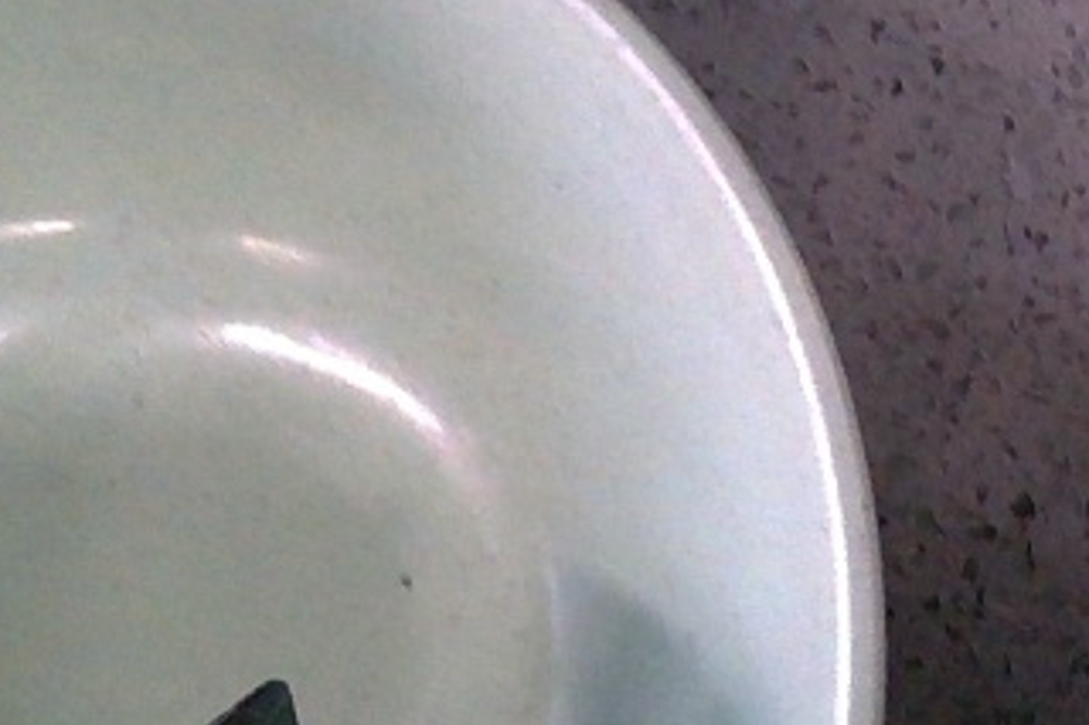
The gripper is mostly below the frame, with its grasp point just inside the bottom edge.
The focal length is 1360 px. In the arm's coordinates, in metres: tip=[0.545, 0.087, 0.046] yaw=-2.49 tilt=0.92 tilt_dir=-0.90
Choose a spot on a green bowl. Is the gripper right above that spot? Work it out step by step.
Green bowl: pixel (188, 267)
Spot straight below the gripper: (823, 722)
Offset right in the picture: about -0.062 m
Offset up in the picture: about 0.047 m
Picture right, in the arm's axes = (cos(yaw), sin(yaw)) = (cos(-2.49), sin(-2.49)) = (-0.795, -0.606)
Picture up, in the arm's axes = (-sin(yaw), cos(yaw)) = (0.606, -0.795)
Move = offset right * picture right + offset up * picture up = -0.062 * (-0.795, -0.606) + 0.047 * (0.606, -0.795) = (0.078, 0.000) m
Goal = tip + move = (0.545, 0.087) + (0.078, 0.000) = (0.623, 0.087) m
Length of the move = sqrt(0.078^2 + 0.000^2) = 0.078 m
Lined up (within 0.02 m)? 0.078 >= 0.02, so no
